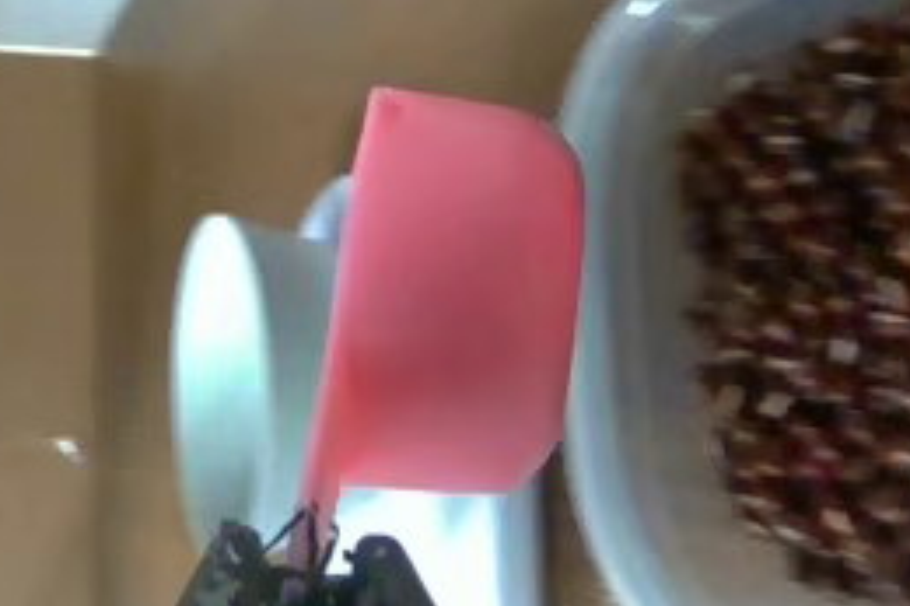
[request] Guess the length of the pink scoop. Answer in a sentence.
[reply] The estimate for the length of the pink scoop is 4.0 centimeters.
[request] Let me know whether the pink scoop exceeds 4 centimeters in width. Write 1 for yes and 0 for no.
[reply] 0
